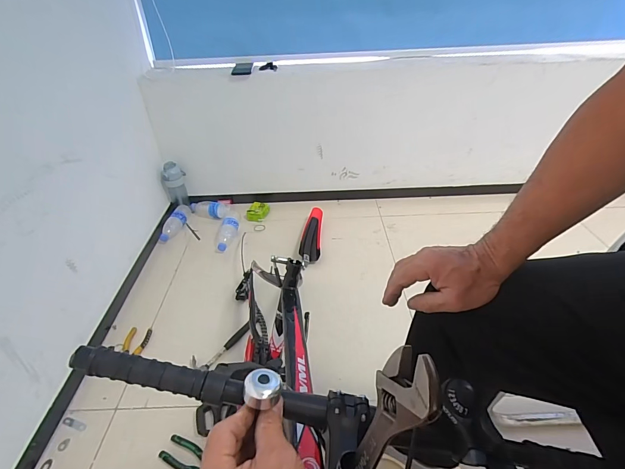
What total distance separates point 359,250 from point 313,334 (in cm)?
42.9

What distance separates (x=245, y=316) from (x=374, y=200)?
2.637 ft

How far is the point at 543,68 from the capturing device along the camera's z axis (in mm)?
1237

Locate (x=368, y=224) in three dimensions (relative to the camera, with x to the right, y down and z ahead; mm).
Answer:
(232, -43, 1416)

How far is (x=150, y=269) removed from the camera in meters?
1.22

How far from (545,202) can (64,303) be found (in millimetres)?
1016

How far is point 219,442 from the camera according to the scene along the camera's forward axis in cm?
26.5

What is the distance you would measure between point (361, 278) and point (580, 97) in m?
1.10

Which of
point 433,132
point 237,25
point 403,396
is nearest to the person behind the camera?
point 403,396

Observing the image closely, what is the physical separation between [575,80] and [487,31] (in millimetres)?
498

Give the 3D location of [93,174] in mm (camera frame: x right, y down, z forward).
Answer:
(-619, -169, 969)

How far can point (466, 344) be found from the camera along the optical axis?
0.44 meters

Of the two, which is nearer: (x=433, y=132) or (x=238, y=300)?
(x=238, y=300)

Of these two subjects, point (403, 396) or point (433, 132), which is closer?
point (403, 396)

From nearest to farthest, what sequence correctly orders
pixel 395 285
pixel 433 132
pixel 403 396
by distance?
pixel 403 396
pixel 395 285
pixel 433 132

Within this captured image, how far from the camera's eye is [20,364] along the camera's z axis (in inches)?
28.48

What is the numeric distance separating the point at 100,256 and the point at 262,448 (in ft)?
3.09

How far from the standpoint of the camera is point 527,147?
1435 millimetres

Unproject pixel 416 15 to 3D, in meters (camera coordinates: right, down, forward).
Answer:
(0.405, -0.851, 1.333)

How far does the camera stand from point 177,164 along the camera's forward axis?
1.36m

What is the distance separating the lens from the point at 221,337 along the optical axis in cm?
100.1

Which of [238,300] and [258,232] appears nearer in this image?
[238,300]

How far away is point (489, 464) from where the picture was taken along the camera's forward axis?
0.32m
